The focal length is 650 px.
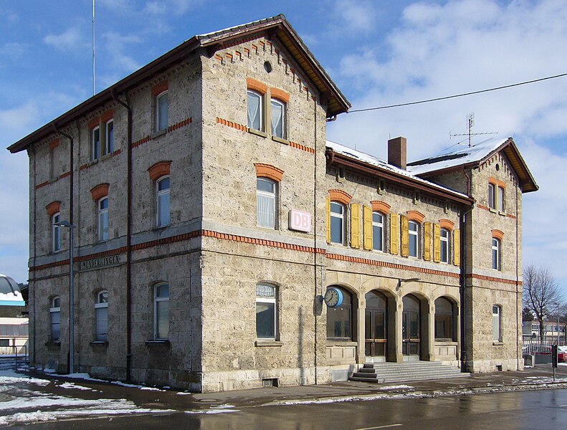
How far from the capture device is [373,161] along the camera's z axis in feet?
95.3

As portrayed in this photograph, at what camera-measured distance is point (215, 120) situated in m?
18.8

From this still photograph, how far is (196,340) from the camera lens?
58.4 feet

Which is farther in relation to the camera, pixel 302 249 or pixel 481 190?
pixel 481 190

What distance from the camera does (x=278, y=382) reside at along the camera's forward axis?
19562 millimetres

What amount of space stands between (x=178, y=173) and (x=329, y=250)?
6505 millimetres

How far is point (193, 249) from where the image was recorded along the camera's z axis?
18234 mm

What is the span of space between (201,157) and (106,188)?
222 inches

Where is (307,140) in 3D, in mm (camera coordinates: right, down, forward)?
(817, -2512, 21656)

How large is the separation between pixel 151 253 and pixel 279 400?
255 inches

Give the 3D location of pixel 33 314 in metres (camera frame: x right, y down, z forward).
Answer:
(-10.19, 4.07, 26.31)

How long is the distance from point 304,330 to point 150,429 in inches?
371

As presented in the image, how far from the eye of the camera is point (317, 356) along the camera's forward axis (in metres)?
20.9

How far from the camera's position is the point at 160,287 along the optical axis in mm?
19828

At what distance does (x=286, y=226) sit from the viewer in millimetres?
20500

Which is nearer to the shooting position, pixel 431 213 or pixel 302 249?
pixel 302 249

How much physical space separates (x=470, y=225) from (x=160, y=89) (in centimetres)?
1613

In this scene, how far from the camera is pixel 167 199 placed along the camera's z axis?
1994 centimetres

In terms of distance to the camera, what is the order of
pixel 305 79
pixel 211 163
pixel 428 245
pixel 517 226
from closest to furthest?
pixel 211 163 → pixel 305 79 → pixel 428 245 → pixel 517 226

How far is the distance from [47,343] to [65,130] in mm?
8309

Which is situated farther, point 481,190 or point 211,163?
point 481,190

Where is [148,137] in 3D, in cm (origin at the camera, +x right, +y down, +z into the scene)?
(-432, -246, 2058)

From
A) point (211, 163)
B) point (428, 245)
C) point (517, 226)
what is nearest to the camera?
point (211, 163)
